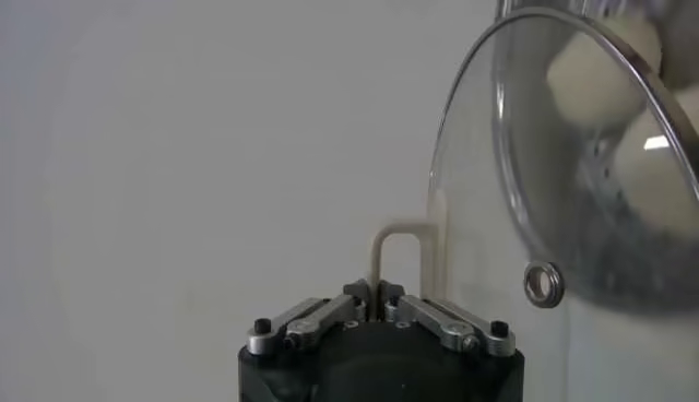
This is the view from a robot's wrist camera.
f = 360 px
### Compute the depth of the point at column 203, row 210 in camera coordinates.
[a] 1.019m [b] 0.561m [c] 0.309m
b

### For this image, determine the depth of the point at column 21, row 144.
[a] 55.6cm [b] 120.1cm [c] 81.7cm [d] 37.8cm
a

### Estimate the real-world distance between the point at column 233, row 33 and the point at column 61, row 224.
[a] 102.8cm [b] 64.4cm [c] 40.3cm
c

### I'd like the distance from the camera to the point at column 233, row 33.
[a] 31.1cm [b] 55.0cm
b

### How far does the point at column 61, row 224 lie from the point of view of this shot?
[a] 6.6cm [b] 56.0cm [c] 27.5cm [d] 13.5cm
b

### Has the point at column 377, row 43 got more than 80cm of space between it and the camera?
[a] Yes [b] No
b

